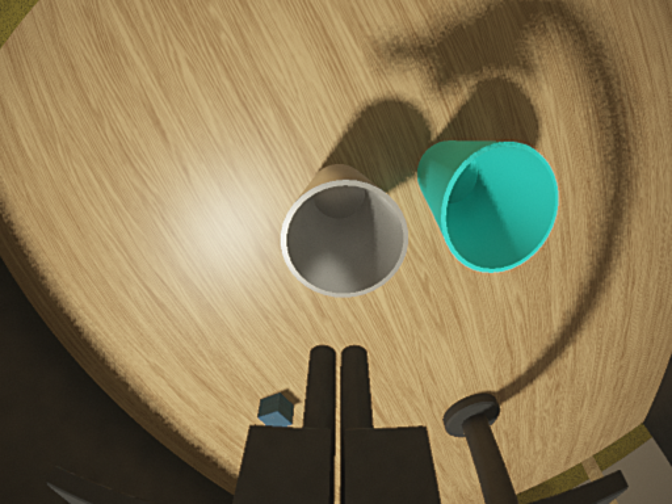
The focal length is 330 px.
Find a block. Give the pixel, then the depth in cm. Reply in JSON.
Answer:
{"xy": [276, 411], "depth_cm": 37.6}

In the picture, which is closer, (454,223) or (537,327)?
(454,223)

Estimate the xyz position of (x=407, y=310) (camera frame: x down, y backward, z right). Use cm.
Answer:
(6.4, -35.4, 7.8)

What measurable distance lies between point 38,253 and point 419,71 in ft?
1.599

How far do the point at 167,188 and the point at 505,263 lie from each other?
0.299 meters

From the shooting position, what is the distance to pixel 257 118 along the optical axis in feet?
0.872

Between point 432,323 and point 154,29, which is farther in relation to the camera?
point 432,323

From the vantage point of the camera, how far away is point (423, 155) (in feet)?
0.922

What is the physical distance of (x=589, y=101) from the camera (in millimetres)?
255

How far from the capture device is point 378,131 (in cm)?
27.4

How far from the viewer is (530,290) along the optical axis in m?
0.350

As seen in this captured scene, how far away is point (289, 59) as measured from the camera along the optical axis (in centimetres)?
24.5

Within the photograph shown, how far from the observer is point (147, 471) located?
0.442m

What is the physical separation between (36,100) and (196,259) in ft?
0.887

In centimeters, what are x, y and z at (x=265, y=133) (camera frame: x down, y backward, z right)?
(-10.3, -27.2, -6.1)

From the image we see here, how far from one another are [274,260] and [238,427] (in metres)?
0.296

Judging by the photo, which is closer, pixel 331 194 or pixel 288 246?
pixel 288 246

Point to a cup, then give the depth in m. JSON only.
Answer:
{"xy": [344, 234], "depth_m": 0.276}

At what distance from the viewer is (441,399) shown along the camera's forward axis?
424 millimetres
